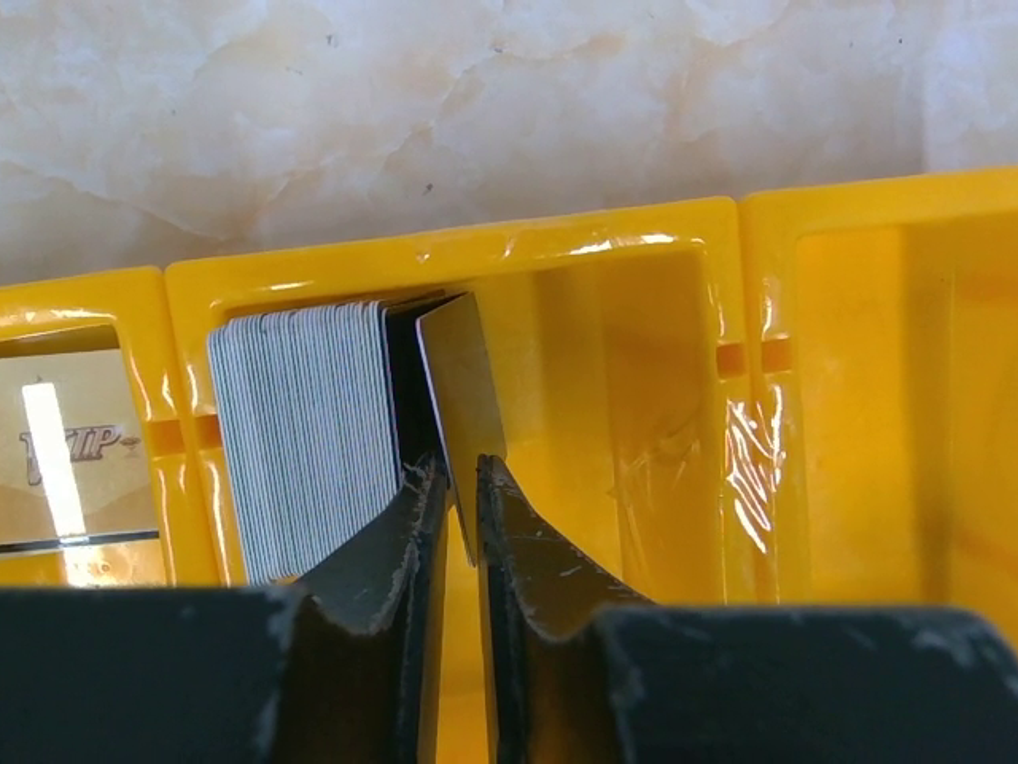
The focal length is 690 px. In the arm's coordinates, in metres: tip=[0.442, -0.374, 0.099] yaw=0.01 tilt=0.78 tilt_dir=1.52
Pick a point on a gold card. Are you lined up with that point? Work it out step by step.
Gold card: at (15, 454)
Spot straight below the gripper: (446, 419)
Gap right in the image: about -0.125 m
Gap up in the image: about -0.007 m
Image right, in the arm's axes = (cos(yaw), sin(yaw)) = (cos(0.01), sin(0.01)) = (1.000, 0.010)
Image up, in the arm's axes = (-sin(yaw), cos(yaw)) = (-0.010, 1.000)
Move = gap right * image right + gap up * image up = -0.125 * (1.000, 0.010) + (-0.007) * (-0.010, 1.000) = (-0.125, -0.008) m
New position = tip + move = (0.442, -0.374) + (-0.125, -0.008) = (0.317, -0.382) m
Length of the move = sqrt((-0.125)^2 + (-0.008)^2) = 0.125 m
Lined up (within 0.02 m)? 0.125 >= 0.02, so no
